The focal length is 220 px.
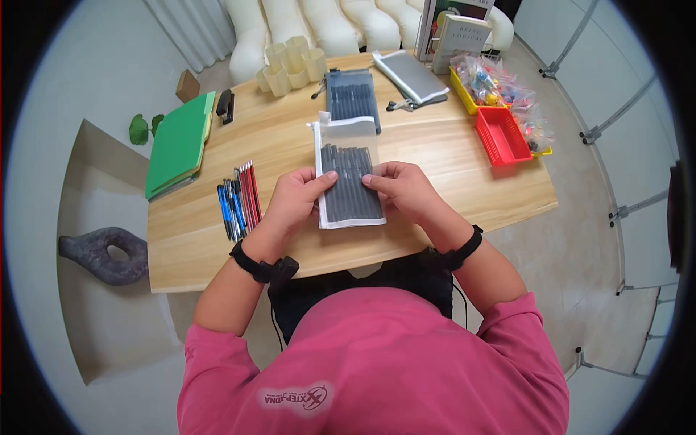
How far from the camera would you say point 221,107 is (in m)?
0.491

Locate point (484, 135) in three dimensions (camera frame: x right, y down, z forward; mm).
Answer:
(340, -198, 444)

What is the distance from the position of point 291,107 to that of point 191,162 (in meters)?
0.304

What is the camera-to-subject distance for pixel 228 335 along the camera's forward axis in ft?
0.949

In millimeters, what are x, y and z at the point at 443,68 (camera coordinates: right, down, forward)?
(275, -415, 478)

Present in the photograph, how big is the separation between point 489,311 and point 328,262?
316mm

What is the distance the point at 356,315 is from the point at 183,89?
198.3cm

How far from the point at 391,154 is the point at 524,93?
428 mm

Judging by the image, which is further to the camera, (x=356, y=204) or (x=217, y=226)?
(x=217, y=226)

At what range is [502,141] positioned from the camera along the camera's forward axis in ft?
1.546

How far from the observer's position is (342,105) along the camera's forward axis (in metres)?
0.484

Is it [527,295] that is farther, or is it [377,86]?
[377,86]

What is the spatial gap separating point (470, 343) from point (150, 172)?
0.888 metres

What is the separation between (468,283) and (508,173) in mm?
312

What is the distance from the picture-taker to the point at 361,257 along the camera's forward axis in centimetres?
42.0

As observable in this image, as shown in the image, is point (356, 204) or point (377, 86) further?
point (377, 86)

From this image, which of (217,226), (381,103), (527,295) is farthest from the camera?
(381,103)

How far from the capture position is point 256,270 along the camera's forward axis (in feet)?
1.077

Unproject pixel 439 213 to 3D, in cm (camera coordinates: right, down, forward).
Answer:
(14.5, -0.5, 32.3)

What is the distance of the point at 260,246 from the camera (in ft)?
1.063

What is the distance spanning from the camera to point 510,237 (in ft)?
3.669

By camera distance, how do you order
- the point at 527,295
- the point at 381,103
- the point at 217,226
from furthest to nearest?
1. the point at 381,103
2. the point at 217,226
3. the point at 527,295

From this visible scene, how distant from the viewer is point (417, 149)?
46.8 cm
